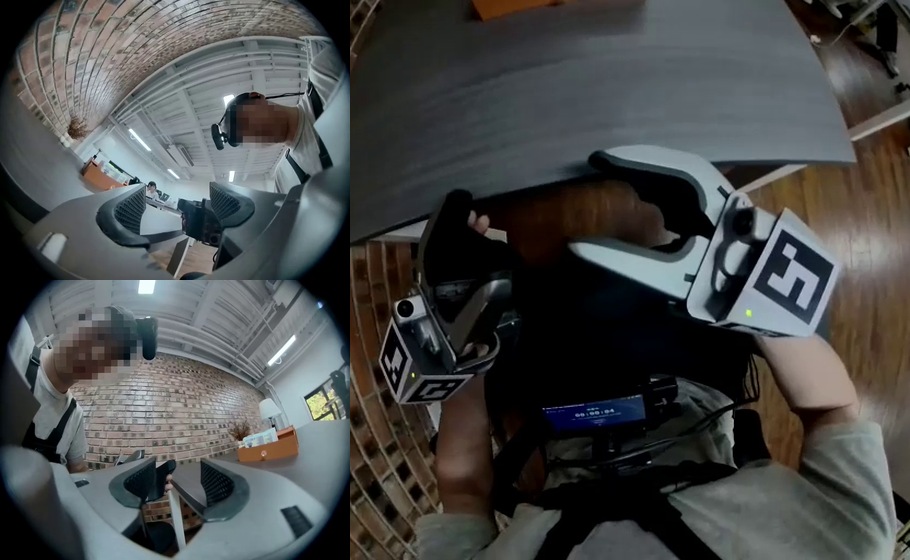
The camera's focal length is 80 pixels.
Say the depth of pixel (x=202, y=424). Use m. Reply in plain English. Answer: Approximately 0.742 m.
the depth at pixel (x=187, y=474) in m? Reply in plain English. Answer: About 0.260 m from the camera.
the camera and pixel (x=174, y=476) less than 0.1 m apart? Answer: no
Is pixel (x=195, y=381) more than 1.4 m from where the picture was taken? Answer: no
